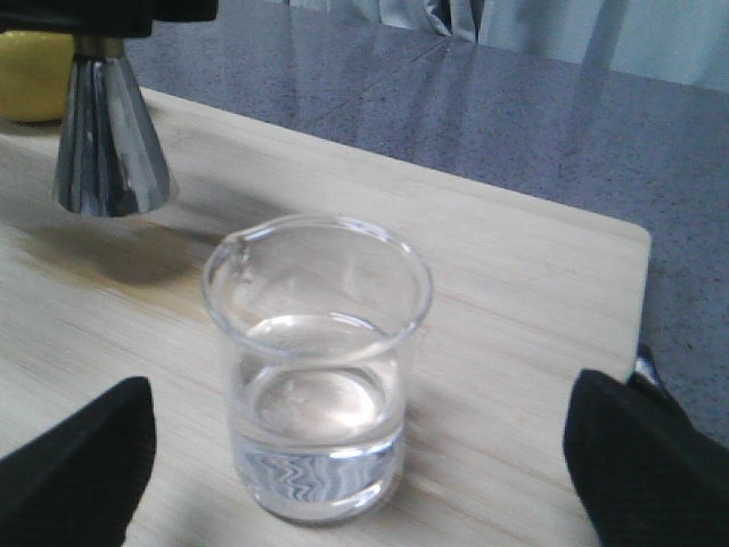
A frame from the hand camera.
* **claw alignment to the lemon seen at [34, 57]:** 16.0cm to the left, then 6.8cm up
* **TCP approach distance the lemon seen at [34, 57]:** 19.4cm
